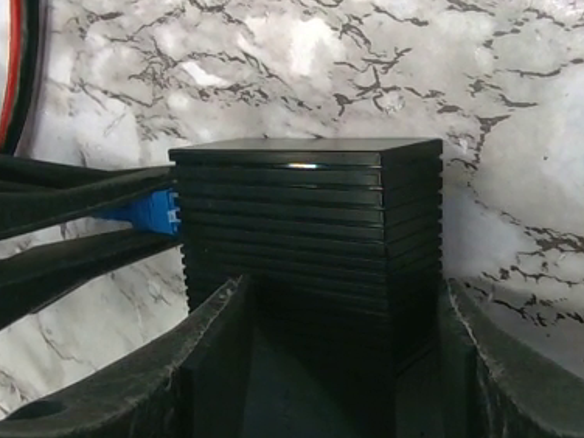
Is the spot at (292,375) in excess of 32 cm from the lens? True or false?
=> False.
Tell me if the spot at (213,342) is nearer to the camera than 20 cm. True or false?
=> True.
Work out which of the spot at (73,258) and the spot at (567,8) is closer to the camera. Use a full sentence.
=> For the spot at (73,258) versus the spot at (567,8), closer to the camera is the spot at (567,8).
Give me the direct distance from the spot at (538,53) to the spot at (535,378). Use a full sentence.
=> A straight line from the spot at (538,53) to the spot at (535,378) would be 7.5 cm long.
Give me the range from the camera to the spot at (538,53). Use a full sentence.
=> The photo places the spot at (538,53) at a depth of 12.4 cm.
